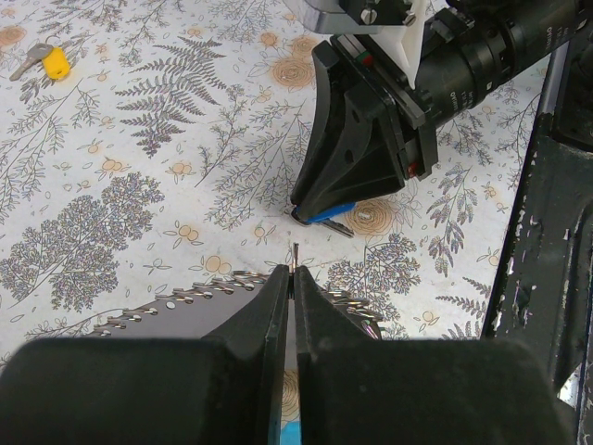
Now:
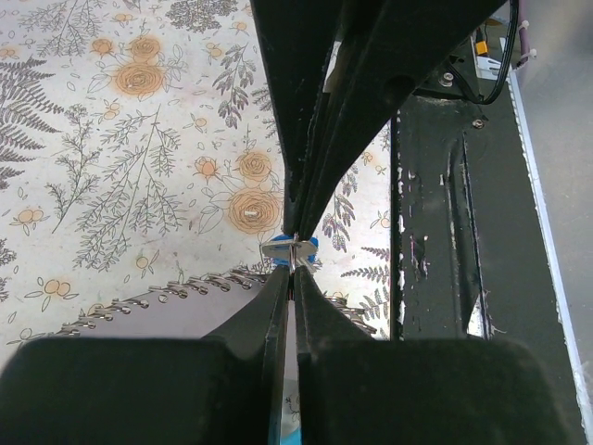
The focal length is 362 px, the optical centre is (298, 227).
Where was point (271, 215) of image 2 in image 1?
[383, 222]
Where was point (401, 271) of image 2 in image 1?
[499, 312]
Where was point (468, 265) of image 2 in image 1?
[575, 329]
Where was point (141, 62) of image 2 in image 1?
[298, 58]
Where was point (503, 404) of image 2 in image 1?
on the gripper
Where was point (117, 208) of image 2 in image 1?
[249, 179]
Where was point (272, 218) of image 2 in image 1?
[383, 225]
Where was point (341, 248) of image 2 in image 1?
[442, 272]
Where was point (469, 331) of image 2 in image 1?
[560, 396]
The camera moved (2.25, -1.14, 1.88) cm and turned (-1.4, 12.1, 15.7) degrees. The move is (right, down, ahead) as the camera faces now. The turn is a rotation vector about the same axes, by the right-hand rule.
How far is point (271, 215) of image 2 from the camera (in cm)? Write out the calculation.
Match in image 1: (383, 222)
Lens distortion: small
Corrected for the turn = (383, 222) rotated by (1.4, -12.1, -15.7) degrees = (300, 201)
Shift in x = 300 - 271 = 29 px
Pixels from centre = 300 - 298 = 2 px
Depth = (focal length * move right - pixels from centre * move ahead) / shift = (362 * 2.25 - 2 * 1.88) / 29 = (814.5 - 3.76) / 29 = 810.74 / 29 = 28.0 cm
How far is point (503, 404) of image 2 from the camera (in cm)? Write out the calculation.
Match in image 1: it moves with the camera, so can't triangulate
Estimated depth ~ 3.1 cm
